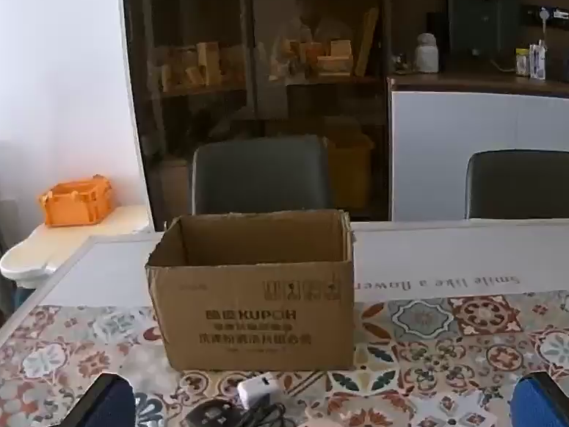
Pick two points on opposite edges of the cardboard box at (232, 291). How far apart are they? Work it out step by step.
True size ≈ 23.0 cm
Edge pixels: (149, 294), (353, 289)
Size in the image = √((353 - 149)² + (294 - 289)²) = 204 px
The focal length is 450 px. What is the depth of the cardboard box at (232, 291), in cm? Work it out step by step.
Depth = focal length · true size / size in the image = 450 · 23.0 / 204 = 50.7 cm
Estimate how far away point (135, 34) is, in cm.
127.8
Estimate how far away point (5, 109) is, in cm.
168.8
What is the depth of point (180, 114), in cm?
143.7
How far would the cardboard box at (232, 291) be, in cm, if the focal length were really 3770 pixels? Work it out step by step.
Depth = focal length · true size / size in the image = 3770 · 23.0 / 204 = 425.0 cm
